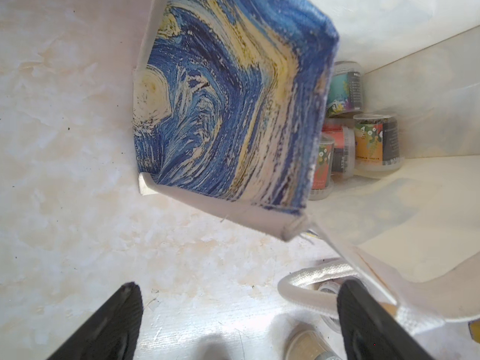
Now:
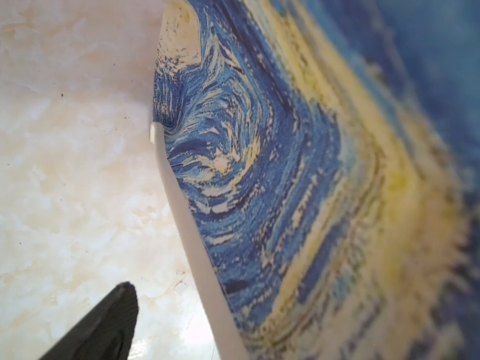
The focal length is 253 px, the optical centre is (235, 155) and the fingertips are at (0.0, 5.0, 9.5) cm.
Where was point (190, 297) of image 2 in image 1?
[161, 312]
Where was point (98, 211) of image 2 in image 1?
[89, 233]
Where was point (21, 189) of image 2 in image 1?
[22, 209]
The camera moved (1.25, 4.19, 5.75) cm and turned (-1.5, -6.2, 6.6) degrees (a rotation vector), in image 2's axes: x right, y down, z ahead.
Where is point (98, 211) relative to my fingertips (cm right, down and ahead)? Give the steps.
Same point in image 1: (89, 233)
Lens distortion: small
Without the rotation = (89, 233) rotated by (1.5, 6.2, -6.6) degrees = (133, 236)
Disparity in x = 133 - 98 = 35 px
Pixels from centre = 133 - 235 = -102 px
Depth = (focal length * move right - pixels from centre * move ahead) / disparity = (253 * 1.25 - (-102) * 5.75) / 35 = (316.25 - (-586.5)) / 35 = 902.75 / 35 = 25.8 cm
Right of the camera ≈ -14.1 cm
Down from the camera ≈ 5.4 cm
From the fingertips = (right, down, depth) - fingertips = (-14.1, 5.4, 25.8) - (0.0, 5.0, 9.5) = (-14.1, 0.4, 16.3) cm
If I closed now, would that point be between the fingertips? no
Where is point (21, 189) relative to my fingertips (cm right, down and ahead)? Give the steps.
Same point in image 1: (22, 209)
Lens distortion: small
Without the rotation = (22, 209) rotated by (1.5, 6.2, -6.6) degrees = (72, 219)
Disparity in x = 72 - 21 = 51 px
Pixels from centre = 72 - 235 = -163 px
Depth = (focal length * move right - pixels from centre * move ahead) / disparity = (253 * 1.25 - (-163) * 5.75) / 51 = (316.25 - (-937.25)) / 51 = 1253.5 / 51 = 24.6 cm
Right of the camera ≈ -21.0 cm
Down from the camera ≈ 3.1 cm
From the fingertips = (right, down, depth) - fingertips = (-21.0, 3.1, 24.6) - (0.0, 5.0, 9.5) = (-21.0, -1.9, 15.1) cm
If I closed now, would that point be between the fingertips? no
